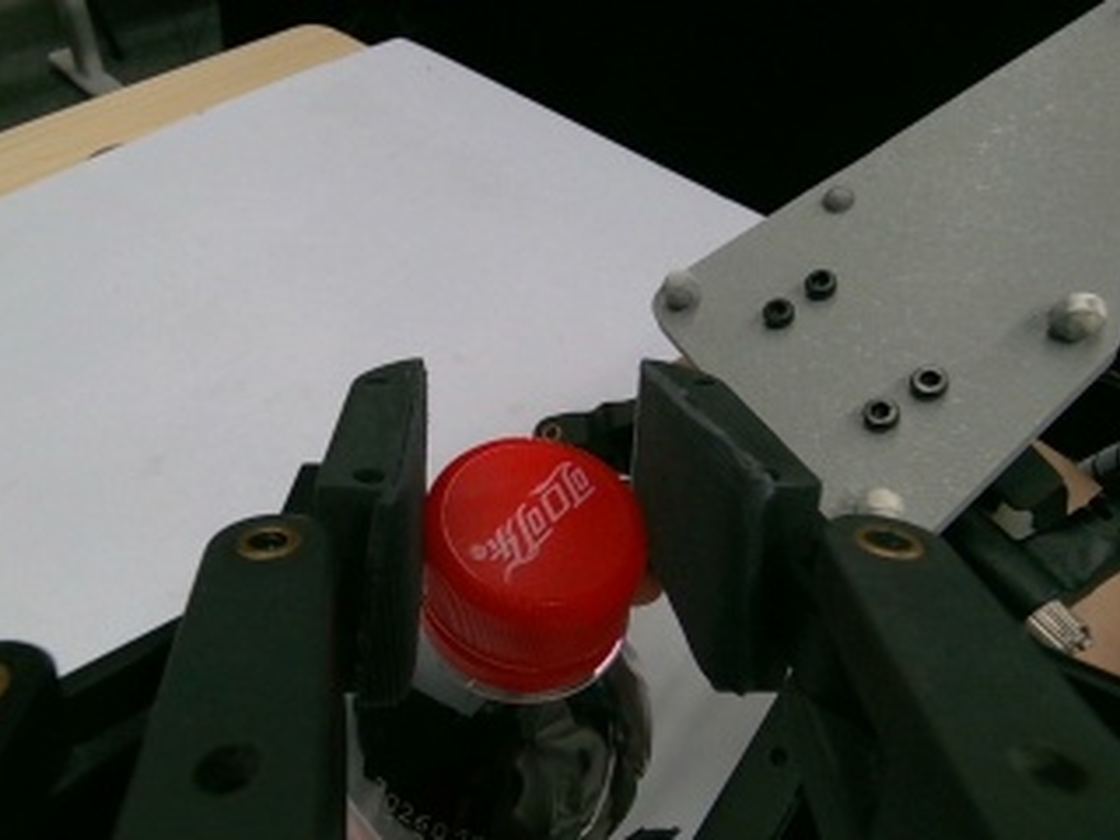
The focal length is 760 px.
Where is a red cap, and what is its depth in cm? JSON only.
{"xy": [533, 558], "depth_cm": 10.2}
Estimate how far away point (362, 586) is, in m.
0.078
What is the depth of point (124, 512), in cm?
31.6
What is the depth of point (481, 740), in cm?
12.6
